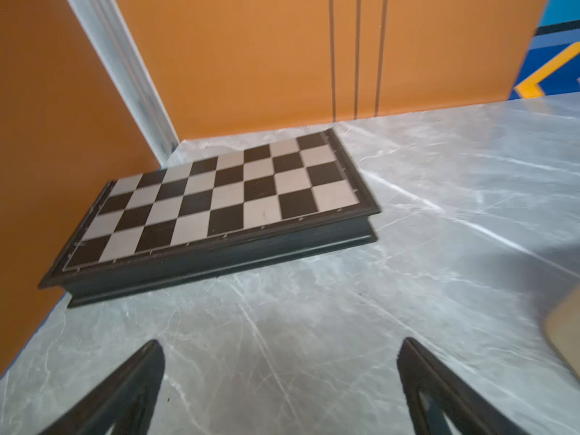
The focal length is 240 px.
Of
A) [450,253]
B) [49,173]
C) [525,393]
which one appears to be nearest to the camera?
[525,393]

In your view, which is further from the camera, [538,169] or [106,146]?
[106,146]

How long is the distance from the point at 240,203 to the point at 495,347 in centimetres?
22.4

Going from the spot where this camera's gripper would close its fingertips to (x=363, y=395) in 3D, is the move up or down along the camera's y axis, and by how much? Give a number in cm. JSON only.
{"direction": "down", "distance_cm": 5.7}

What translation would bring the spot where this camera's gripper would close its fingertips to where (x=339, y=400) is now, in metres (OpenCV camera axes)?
(0.034, 0.060, 0.062)

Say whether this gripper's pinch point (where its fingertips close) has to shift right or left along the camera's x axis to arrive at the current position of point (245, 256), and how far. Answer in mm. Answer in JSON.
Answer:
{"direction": "left", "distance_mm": 39}

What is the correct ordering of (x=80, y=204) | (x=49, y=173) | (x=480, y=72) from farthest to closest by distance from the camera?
(x=480, y=72) > (x=80, y=204) > (x=49, y=173)

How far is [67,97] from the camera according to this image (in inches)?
12.07

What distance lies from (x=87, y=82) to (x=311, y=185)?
14.01 inches

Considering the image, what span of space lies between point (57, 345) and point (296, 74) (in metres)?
0.44

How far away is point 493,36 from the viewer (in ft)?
1.17

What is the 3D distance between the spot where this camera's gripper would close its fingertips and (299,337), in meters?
0.10

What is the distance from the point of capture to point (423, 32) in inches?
14.13

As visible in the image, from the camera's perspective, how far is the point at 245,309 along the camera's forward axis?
0.688 ft

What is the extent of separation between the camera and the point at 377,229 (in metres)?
0.25

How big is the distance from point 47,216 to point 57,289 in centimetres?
8.0

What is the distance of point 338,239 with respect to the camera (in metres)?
0.23

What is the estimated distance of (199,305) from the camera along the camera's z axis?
0.720 feet

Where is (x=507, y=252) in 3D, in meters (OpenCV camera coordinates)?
(0.182, 0.027, 0.211)

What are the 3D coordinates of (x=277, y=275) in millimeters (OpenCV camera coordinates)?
(-12, 51, 228)

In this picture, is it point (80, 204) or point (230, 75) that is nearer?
point (80, 204)

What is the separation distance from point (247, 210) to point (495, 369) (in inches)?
8.35

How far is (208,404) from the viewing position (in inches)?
6.56

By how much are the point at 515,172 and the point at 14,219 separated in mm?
535

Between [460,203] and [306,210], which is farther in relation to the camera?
[460,203]

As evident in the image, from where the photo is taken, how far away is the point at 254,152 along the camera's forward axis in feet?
1.04

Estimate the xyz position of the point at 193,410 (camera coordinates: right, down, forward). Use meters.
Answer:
(-0.066, 0.123, 0.165)
